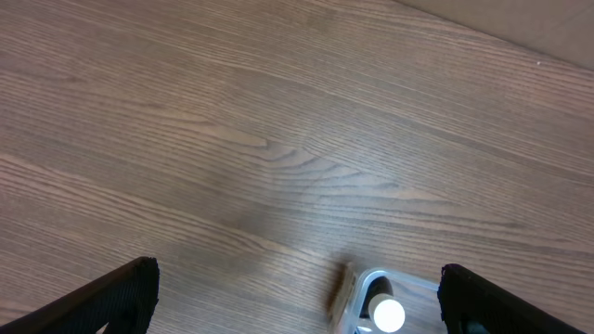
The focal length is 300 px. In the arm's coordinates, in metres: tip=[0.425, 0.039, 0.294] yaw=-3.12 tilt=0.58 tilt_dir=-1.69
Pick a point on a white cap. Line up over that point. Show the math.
White cap: at (386, 310)
Where the gripper would land: (276, 220)
Offset right in the picture ≈ 0.101 m
Offset up in the picture ≈ -0.076 m
Picture right, in the arm's axes = (cos(yaw), sin(yaw)) = (cos(-3.12), sin(-3.12)) = (-1.000, -0.022)
Picture up, in the arm's axes = (-sin(yaw), cos(yaw)) = (0.022, -1.000)
Move = offset right * picture right + offset up * picture up = 0.101 * (-1.000, -0.022) + (-0.076) * (0.022, -1.000) = (-0.103, 0.074) m
Target = tip + move = (0.425, 0.039) + (-0.103, 0.074) = (0.322, 0.113) m
Length of the move = sqrt((-0.103)^2 + 0.074^2) = 0.127 m
Lined up before the move (within 0.02 m)? 0.127 >= 0.02, so no
